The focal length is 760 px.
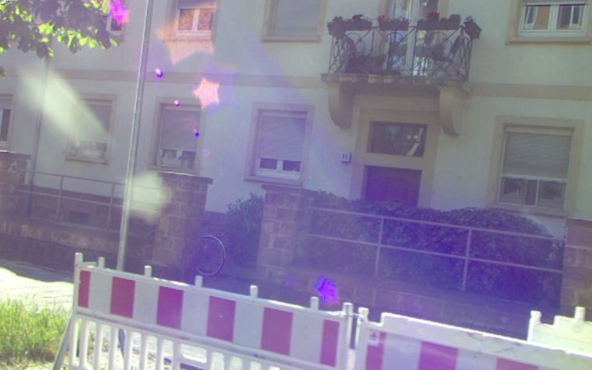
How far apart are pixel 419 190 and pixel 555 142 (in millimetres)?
2626

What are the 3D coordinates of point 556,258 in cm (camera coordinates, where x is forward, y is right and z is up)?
(1084, 358, -98)

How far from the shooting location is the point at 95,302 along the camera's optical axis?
5.19 m

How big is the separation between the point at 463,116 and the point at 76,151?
988cm

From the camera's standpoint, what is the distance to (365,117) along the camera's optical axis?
15.7 m

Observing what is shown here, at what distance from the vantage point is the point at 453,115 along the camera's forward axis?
14318 millimetres

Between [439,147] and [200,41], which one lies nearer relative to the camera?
[439,147]

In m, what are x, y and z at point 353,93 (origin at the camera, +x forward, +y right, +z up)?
(15.76, 1.15, 1.80)

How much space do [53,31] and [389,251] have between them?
475 cm

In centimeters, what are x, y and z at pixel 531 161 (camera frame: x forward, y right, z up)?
(1438, 429, 40)

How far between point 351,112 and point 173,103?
15.0ft

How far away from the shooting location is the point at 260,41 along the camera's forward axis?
55.7 ft

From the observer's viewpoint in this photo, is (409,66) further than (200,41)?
No

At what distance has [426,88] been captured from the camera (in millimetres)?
14538

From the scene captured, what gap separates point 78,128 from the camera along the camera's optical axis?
19426mm

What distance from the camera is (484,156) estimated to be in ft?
48.0

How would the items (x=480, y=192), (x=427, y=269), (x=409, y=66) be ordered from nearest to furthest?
(x=427, y=269) < (x=480, y=192) < (x=409, y=66)

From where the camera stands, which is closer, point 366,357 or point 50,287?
point 366,357

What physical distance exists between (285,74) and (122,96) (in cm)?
456

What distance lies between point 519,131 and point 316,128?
409 cm

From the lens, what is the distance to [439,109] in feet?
49.5

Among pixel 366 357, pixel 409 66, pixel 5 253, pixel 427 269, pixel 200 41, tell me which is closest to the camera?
pixel 366 357

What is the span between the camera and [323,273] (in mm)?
9214
